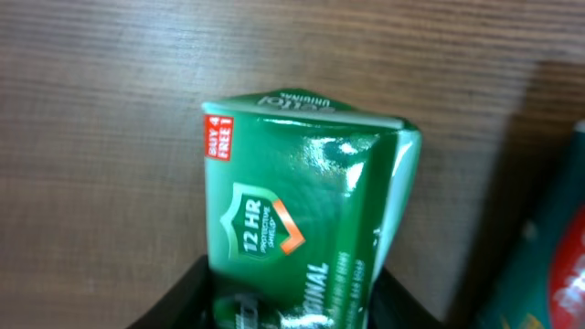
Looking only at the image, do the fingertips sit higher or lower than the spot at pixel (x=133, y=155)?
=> Lower
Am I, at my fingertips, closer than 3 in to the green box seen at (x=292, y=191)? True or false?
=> True
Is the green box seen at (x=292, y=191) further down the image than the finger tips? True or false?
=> False
